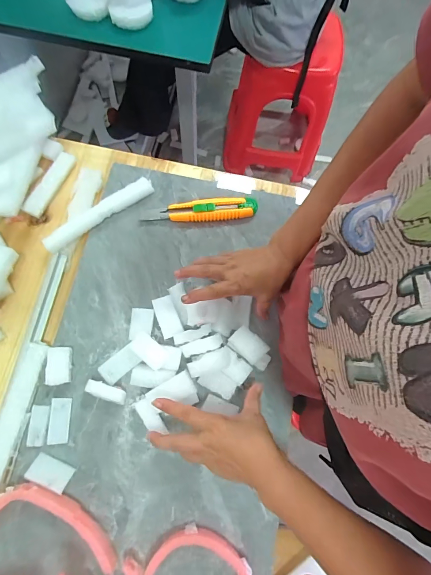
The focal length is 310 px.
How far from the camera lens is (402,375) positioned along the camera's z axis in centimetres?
16.6

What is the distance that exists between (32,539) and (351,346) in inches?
17.67

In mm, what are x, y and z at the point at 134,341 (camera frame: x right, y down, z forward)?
(-112, 74, 429)

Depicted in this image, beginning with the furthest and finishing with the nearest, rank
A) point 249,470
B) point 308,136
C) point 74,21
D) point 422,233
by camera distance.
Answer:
point 308,136 → point 74,21 → point 249,470 → point 422,233

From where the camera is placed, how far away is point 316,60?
110.6cm

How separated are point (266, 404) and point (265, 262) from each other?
202 millimetres

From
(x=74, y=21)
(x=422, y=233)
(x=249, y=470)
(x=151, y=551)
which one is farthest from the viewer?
(x=74, y=21)

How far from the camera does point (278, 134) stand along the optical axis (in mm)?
1503

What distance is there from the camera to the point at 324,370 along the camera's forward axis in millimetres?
269

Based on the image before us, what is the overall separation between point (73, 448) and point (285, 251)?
377mm

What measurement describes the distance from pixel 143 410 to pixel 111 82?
1.67 metres

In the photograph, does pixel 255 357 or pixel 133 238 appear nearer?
pixel 255 357

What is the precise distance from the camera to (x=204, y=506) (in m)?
0.40

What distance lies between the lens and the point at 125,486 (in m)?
0.41

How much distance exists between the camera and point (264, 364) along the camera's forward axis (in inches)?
17.06

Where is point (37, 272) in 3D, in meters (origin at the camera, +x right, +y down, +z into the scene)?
(-0.282, -0.024, 0.496)

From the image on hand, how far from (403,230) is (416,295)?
3.9cm

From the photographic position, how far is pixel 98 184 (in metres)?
0.52

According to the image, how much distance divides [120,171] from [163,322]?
275mm

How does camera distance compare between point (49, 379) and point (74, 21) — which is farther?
point (74, 21)

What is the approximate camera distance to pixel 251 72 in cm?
103.7

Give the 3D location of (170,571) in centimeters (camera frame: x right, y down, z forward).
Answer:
(-5.5, 34.9, 38.4)

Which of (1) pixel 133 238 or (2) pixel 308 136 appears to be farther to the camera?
(2) pixel 308 136
